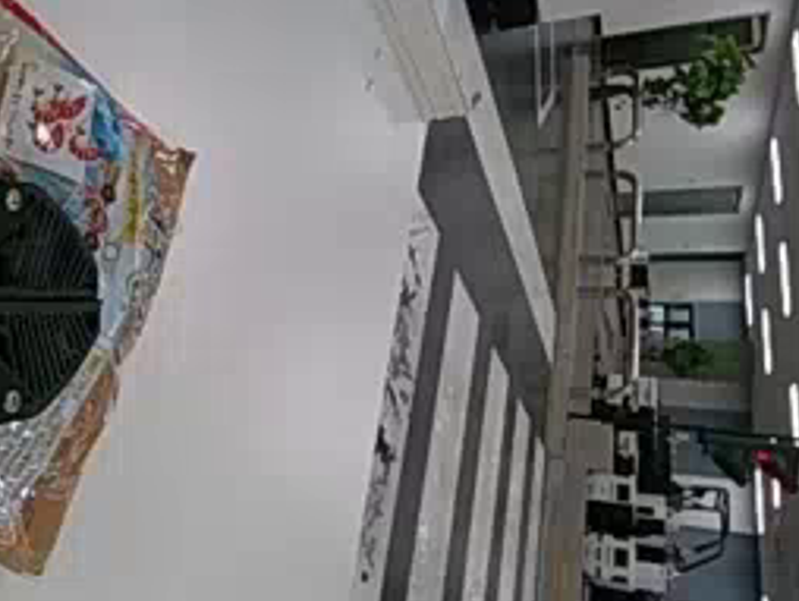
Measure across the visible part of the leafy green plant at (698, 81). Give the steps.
True size: about 73.9 cm
Edge pixels: (685, 63), (722, 114)
Apparent size = sqrt((722 - 685)^2 + (114 - 63)^2) = 63 px
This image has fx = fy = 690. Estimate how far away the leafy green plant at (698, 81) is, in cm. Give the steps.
Distance = focal length * true size / apparent size = 690 * 73.9 / 63 = 809.4 cm
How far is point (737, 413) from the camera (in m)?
13.143
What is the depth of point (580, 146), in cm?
739.6
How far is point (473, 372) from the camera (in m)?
3.854
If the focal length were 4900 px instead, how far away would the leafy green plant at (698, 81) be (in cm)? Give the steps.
Distance = focal length * true size / apparent size = 4900 * 73.9 / 63 = 5747.8 cm
